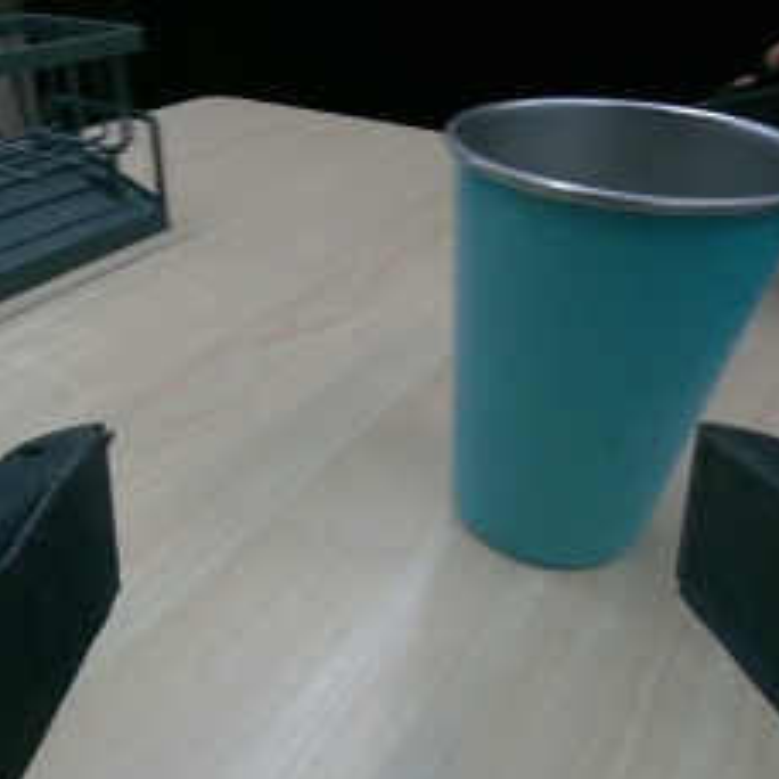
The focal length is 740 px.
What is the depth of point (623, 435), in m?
0.181
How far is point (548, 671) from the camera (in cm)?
18.6
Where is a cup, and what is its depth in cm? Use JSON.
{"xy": [596, 326], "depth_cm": 16.3}
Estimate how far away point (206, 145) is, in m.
0.569
